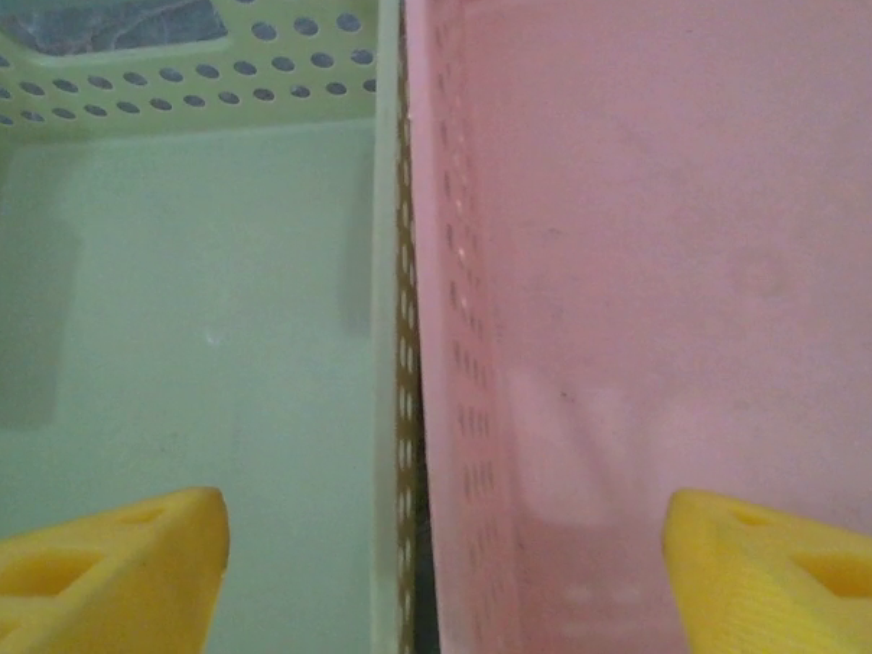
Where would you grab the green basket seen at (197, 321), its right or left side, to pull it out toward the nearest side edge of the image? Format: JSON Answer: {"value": "left"}
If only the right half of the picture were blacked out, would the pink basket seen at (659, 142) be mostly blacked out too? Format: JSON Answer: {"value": "yes"}
